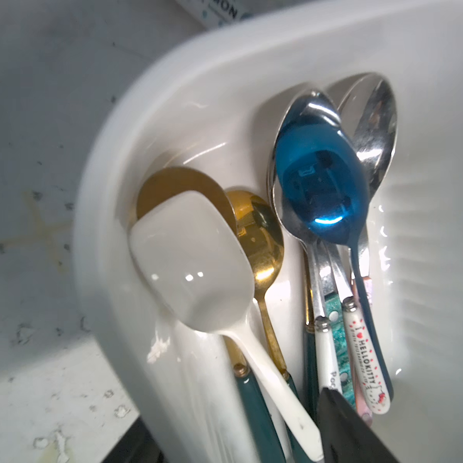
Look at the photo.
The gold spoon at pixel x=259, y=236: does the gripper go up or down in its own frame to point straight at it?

Up.

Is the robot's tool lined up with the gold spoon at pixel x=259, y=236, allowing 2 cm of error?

No.

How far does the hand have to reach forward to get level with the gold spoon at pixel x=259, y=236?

4.7 cm.

